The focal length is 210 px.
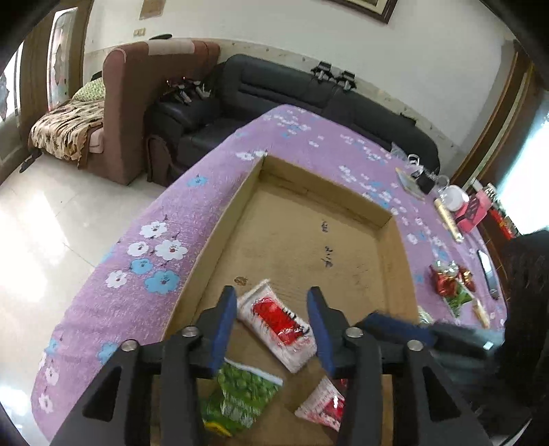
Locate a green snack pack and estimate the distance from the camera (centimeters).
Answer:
(240, 398), 9.7 centimeters

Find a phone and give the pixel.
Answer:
(486, 268)

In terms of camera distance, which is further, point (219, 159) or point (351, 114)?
point (351, 114)

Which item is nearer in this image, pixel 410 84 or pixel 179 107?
pixel 179 107

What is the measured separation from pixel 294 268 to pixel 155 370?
157mm

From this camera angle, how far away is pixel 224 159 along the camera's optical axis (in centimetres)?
28.0

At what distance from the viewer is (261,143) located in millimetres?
338

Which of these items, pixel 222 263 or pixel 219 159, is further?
pixel 219 159

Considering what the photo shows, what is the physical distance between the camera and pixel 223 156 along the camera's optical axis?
283mm

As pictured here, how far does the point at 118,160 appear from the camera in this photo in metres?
0.952

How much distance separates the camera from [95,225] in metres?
0.909

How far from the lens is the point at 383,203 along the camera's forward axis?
35.3 cm

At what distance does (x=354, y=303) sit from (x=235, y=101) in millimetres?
1459

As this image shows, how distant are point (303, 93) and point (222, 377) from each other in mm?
1506

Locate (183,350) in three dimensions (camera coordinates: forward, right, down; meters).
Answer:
(0.066, -0.033, 0.042)

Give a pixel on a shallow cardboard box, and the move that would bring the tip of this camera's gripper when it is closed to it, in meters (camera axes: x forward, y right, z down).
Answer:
(395, 254), offset (0.106, 0.159, -0.012)

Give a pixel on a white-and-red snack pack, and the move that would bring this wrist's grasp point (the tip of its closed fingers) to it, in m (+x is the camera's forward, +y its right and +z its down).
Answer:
(278, 326), offset (0.017, 0.006, 0.032)

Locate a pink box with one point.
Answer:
(474, 209)

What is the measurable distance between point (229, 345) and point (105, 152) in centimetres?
138.7

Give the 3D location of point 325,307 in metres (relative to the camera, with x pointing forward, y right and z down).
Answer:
(0.097, 0.027, 0.035)

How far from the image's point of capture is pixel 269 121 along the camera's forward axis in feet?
1.396

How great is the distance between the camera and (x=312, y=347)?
14.4cm
